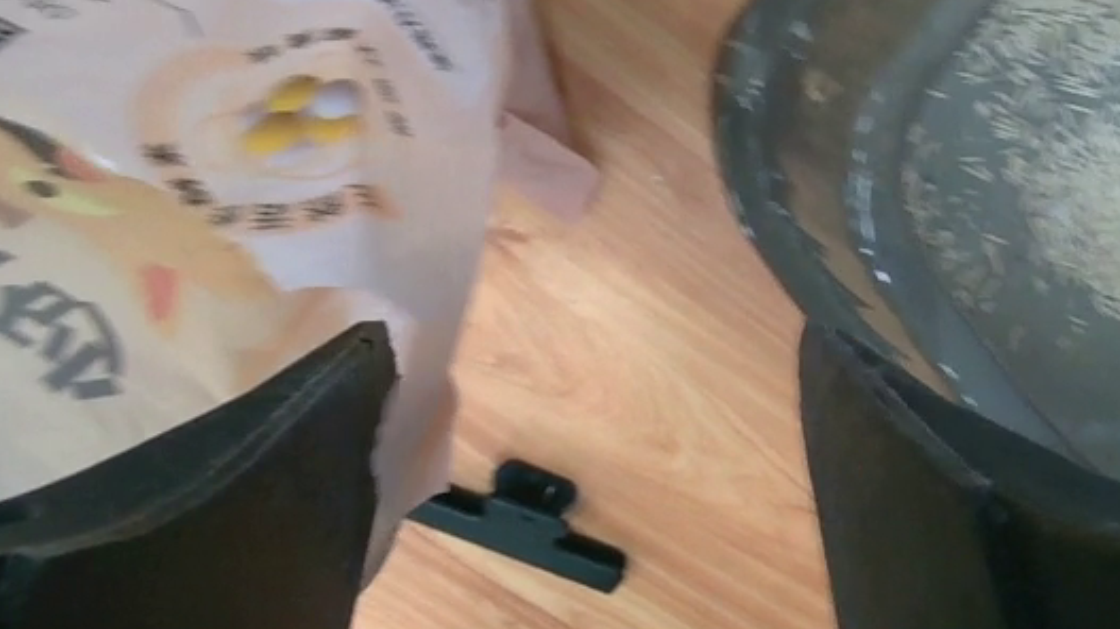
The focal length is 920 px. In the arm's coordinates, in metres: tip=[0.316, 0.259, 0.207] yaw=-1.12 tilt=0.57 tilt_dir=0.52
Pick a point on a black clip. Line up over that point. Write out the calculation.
Black clip: pixel (513, 521)
Where the gripper would land: (606, 120)
Offset right in the picture ≈ -0.039 m
Offset up in the picture ≈ -0.166 m
Picture right, in the arm's axes = (cos(yaw), sin(yaw)) = (cos(-1.12), sin(-1.12)) = (0.436, -0.900)
Picture up, in the arm's axes = (-sin(yaw), cos(yaw)) = (0.900, 0.436)
Move = offset right × picture right + offset up × picture up = -0.039 × (0.436, -0.900) + (-0.166) × (0.900, 0.436) = (-0.166, -0.037) m
Goal = tip + move = (0.316, 0.259) + (-0.166, -0.037) = (0.150, 0.222) m
Length of the move = √((-0.166)² + (-0.037)²) = 0.170 m
Already lined up (within 0.02 m)? 0.170 ≥ 0.02, so no
